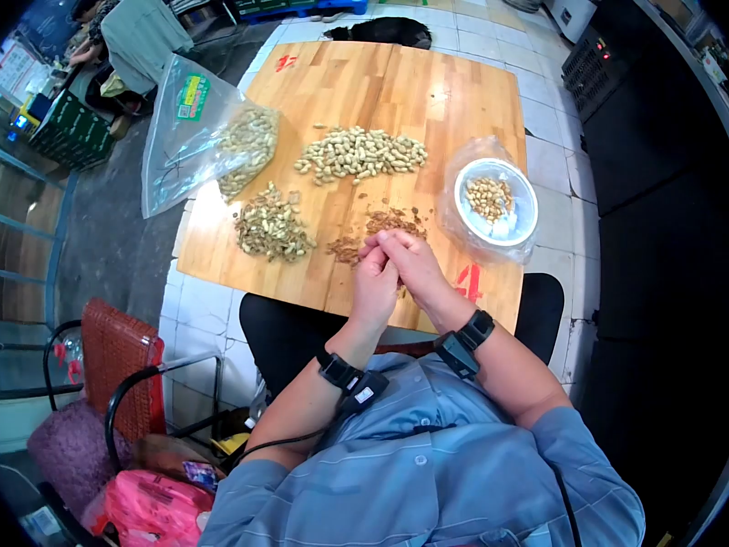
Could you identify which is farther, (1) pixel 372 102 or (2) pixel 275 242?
(1) pixel 372 102

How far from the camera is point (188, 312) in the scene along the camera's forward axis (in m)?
1.192

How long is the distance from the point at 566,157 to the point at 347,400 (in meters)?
1.671

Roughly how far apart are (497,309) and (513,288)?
0.059 meters

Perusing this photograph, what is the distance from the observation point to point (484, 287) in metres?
0.533

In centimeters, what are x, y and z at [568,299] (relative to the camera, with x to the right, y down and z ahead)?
(96.2, 12.5, 106.1)

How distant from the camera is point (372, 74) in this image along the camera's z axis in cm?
62.5

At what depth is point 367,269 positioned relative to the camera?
0.401 meters

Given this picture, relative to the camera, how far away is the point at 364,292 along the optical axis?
0.384 m

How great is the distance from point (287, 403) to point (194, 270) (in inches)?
16.52

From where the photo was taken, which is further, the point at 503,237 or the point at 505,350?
the point at 503,237

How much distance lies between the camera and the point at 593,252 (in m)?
1.096

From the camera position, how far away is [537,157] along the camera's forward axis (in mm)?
1214

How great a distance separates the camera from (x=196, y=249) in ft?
1.938

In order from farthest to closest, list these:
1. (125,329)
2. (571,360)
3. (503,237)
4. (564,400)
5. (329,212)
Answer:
(571,360), (125,329), (329,212), (503,237), (564,400)

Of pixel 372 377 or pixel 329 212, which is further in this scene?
pixel 329 212

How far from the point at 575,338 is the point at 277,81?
155.8 cm

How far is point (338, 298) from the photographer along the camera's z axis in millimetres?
545

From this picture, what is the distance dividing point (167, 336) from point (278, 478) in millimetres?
1341

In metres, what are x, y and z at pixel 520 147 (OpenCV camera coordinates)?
(0.392, -0.315, 0.573)

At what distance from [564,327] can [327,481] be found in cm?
125.6

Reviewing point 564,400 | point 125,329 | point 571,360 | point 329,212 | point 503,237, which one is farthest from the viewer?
point 571,360

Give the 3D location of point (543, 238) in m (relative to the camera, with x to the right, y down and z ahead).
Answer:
(0.847, -0.163, 1.129)
